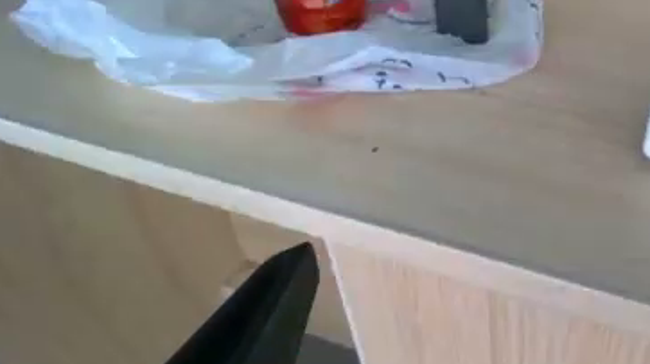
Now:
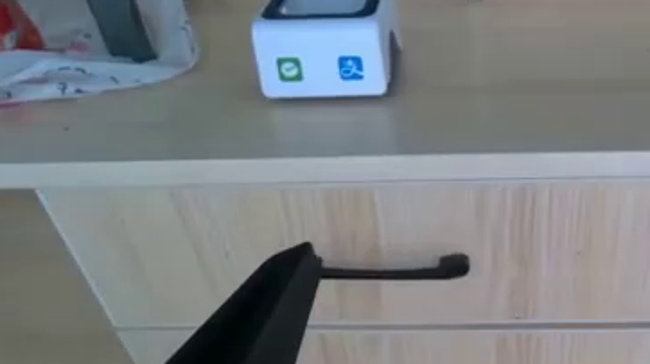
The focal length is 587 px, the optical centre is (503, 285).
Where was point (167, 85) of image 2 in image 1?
[503, 88]
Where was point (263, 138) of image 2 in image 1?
[647, 250]
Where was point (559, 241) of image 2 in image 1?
out of view
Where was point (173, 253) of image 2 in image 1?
[463, 348]
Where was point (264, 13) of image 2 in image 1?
out of view
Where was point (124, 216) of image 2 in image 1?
[421, 297]
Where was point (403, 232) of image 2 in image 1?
out of view
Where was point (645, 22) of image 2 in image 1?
out of view
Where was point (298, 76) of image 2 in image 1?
out of view
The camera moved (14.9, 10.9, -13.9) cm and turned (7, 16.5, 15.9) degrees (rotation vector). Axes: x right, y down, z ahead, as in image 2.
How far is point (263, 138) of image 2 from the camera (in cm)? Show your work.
Same point in image 1: (647, 250)
Lens distortion: small
Without the rotation = (647, 250) rotated by (-7, -16.5, -15.9) degrees = (472, 307)
Disparity in x = 472 − 263 = 209 px
Pixels from centre = 472 − 503 = -31 px
Depth = (focal length × move right − pixels from centre × move ahead) / disparity = (587 × 14.9 − (-31) × (-13.9)) / 209 = (8746.3 − 430.9) / 209 = 8315.4 / 209 = 39.8 cm
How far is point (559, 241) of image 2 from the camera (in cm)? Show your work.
Same point in image 1: out of view, so can't triangulate
Depth ≈ 42.3 cm
